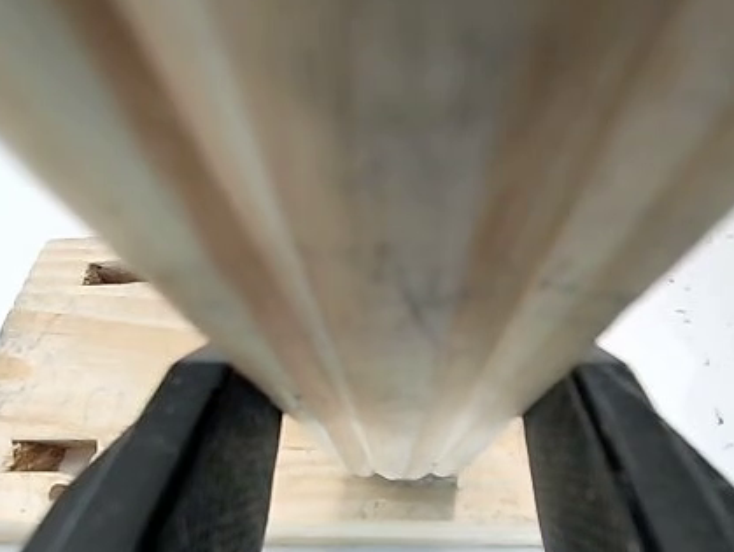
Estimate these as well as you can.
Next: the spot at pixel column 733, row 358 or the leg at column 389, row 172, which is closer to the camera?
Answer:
the leg at column 389, row 172
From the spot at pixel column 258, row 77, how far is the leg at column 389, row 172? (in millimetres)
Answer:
12 millimetres
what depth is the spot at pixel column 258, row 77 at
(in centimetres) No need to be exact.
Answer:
4 centimetres
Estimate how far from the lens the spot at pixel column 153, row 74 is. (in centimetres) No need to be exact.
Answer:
4 centimetres
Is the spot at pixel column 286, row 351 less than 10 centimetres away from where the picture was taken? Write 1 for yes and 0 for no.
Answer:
1
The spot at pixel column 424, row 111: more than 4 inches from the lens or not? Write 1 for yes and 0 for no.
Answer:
0
